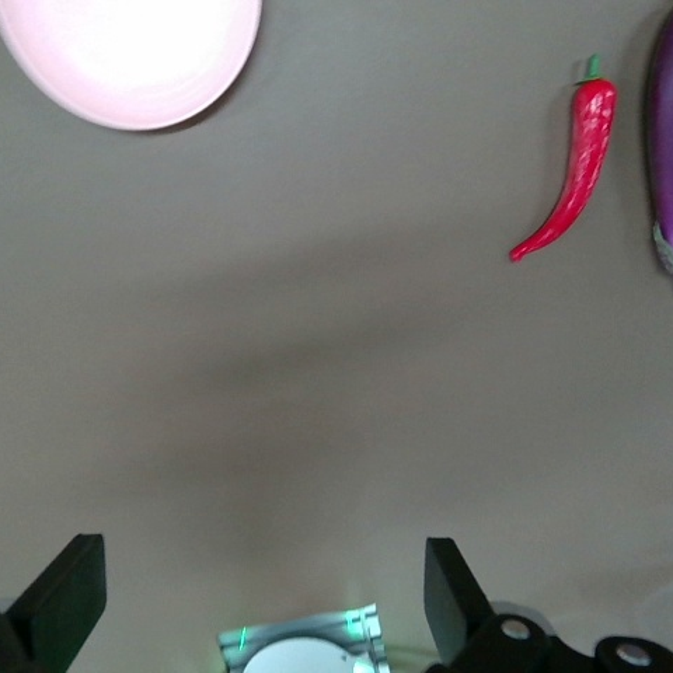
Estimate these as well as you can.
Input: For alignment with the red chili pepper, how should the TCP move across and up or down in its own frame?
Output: right 0.251 m / up 0.193 m
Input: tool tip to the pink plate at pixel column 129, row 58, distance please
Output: 0.411 m
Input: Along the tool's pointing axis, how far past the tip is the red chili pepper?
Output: 0.313 m
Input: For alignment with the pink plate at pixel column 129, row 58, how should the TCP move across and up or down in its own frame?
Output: left 0.127 m / up 0.264 m
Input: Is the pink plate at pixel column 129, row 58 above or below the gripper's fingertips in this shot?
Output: above
